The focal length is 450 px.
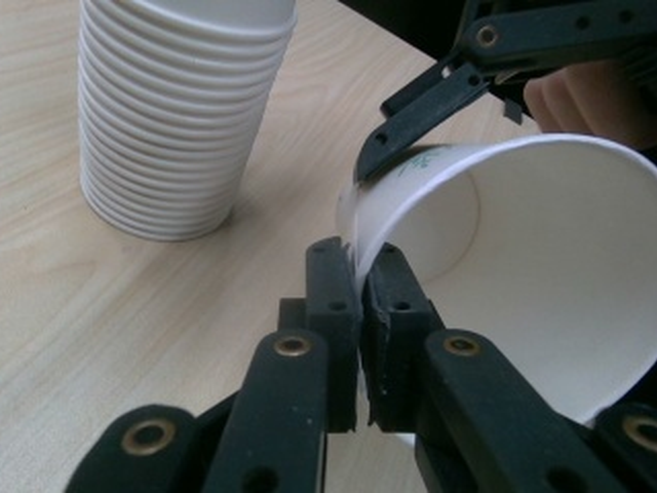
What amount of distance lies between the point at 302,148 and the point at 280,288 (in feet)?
0.38

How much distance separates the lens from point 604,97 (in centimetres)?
14.7

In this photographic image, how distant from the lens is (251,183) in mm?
245

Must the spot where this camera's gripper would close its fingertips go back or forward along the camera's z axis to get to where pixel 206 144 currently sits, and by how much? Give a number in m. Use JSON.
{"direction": "forward", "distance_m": 0.052}

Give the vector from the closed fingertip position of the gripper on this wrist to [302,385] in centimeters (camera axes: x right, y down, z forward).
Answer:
(-0.8, 1.2, -5.2)

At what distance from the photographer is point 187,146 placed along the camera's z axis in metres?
0.16

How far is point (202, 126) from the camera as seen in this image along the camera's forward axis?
6.20 inches

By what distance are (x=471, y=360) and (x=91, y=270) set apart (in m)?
0.16

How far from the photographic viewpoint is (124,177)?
17.2cm

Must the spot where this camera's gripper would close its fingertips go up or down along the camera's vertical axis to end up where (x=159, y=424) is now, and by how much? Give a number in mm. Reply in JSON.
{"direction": "down", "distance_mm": 17}

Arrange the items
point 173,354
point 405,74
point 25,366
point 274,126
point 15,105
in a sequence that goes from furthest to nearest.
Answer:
1. point 405,74
2. point 274,126
3. point 15,105
4. point 173,354
5. point 25,366

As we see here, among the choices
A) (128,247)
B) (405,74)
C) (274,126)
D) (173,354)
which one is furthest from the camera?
(405,74)

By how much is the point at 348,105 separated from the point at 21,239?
250mm

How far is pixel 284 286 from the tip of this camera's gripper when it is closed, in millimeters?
100

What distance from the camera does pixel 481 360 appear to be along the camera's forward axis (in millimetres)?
66

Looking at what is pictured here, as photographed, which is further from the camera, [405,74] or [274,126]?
[405,74]

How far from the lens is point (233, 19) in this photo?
0.13 meters

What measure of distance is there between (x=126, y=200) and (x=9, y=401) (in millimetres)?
84

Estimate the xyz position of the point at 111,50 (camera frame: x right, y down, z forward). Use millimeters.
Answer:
(-69, -63, 137)

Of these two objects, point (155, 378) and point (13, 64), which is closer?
point (155, 378)

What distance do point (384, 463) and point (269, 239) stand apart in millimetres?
114

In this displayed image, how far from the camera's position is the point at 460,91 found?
11.8 centimetres

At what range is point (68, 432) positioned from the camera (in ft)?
0.45

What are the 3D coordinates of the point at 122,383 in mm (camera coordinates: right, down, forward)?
(-73, 48, 153)

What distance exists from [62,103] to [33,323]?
13.2cm

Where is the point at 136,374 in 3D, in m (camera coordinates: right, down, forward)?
(-0.069, 0.046, 0.157)

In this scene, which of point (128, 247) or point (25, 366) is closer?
point (25, 366)
